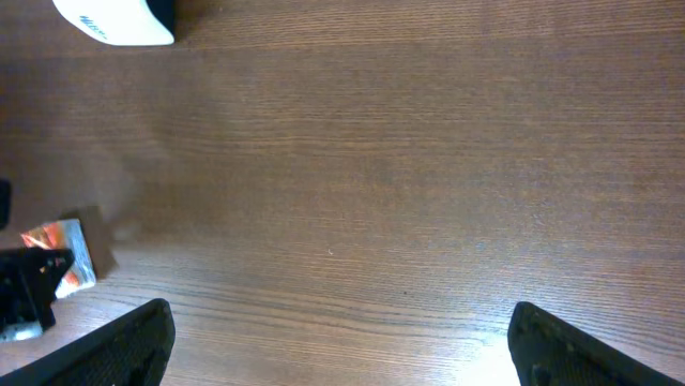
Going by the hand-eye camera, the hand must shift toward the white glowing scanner up.
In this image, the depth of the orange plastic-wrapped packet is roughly 361 mm.
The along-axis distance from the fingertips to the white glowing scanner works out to 272 mm.
